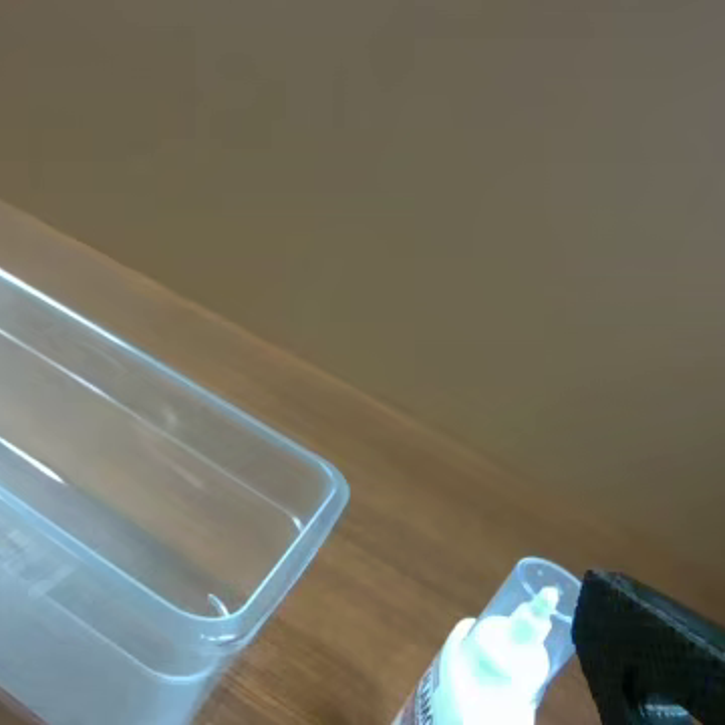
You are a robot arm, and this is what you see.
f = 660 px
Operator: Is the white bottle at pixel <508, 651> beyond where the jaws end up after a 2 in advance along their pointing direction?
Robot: yes
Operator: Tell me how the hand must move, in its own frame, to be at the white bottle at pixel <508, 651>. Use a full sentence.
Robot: Using the gripper's own axes, the move from the fingertips to the white bottle at pixel <508, 651> is 3.0 in to the right, 4.3 in down and 3.5 in forward.
